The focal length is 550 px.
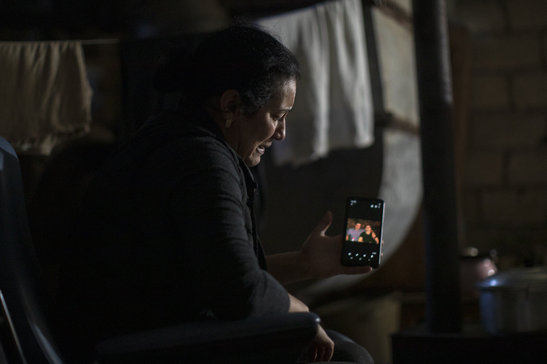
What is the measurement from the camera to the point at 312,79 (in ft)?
6.81

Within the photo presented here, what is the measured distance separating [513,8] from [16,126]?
2.83 m

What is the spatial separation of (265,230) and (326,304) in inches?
20.7

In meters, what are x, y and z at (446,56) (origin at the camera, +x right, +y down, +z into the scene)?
(0.56, -0.40, 1.78)

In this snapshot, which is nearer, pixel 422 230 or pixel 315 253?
pixel 315 253

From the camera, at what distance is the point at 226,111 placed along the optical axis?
3.19 ft

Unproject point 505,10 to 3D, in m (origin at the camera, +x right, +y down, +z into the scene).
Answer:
(1.37, -1.01, 3.27)

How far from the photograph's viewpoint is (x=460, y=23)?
3166 mm

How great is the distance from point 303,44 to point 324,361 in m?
1.41

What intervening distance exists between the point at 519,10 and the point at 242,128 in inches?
113

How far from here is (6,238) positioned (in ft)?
2.68

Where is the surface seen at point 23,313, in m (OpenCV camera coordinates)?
(-0.37, 0.19, 0.81)

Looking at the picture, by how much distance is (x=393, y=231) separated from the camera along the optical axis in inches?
102

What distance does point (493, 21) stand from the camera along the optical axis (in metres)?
3.27

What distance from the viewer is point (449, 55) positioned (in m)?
3.10

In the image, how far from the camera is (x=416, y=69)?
70.5 inches

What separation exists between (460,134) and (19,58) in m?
2.29

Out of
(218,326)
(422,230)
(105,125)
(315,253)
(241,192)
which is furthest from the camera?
(422,230)

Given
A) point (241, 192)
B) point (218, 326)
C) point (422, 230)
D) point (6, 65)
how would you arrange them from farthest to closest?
point (422, 230) > point (6, 65) > point (241, 192) > point (218, 326)

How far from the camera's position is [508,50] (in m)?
3.25

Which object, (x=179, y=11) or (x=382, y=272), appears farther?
(x=382, y=272)

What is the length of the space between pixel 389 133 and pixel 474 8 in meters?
1.48
